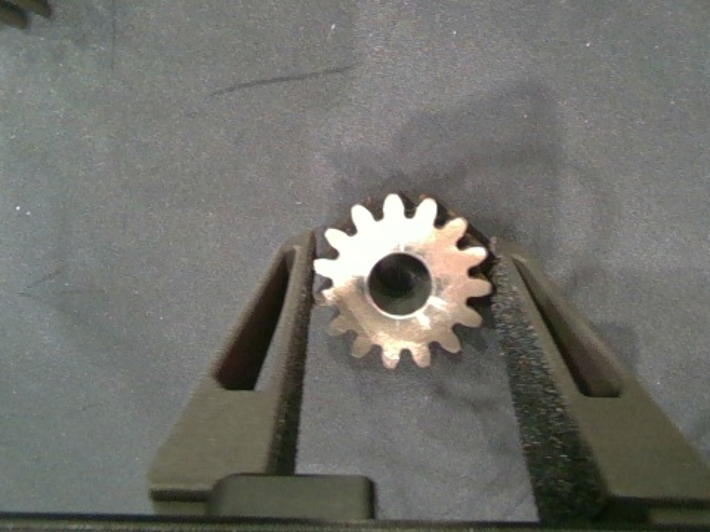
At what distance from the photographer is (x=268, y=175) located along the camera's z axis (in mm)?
133

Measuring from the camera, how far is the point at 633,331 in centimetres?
13.3

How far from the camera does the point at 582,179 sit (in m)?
0.126

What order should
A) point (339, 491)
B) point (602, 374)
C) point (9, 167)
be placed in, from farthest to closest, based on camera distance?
point (9, 167) → point (602, 374) → point (339, 491)

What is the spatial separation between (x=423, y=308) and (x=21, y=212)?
0.121m

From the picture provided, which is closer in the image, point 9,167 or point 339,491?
point 339,491

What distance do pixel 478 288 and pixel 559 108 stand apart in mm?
52

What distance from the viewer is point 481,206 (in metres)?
0.129

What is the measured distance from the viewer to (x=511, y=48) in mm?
121

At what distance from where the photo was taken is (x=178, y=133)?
133 millimetres

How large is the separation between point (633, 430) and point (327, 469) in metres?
0.103

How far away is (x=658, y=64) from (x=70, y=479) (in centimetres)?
21.5

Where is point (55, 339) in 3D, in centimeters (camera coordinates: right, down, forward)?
(-9.4, 2.3, 15.0)

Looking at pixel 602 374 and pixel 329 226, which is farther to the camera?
pixel 329 226

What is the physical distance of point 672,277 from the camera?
129mm

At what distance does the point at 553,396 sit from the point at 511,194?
64 mm

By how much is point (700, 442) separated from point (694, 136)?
0.089 m

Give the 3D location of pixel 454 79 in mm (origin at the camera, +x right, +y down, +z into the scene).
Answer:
(26, -49, 124)

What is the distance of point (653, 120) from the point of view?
4.78 inches

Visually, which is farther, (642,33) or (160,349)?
(160,349)

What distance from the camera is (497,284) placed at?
11.6 cm

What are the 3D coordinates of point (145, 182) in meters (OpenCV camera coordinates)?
(-0.059, -0.024, 0.137)

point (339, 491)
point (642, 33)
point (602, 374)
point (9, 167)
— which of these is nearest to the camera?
point (339, 491)
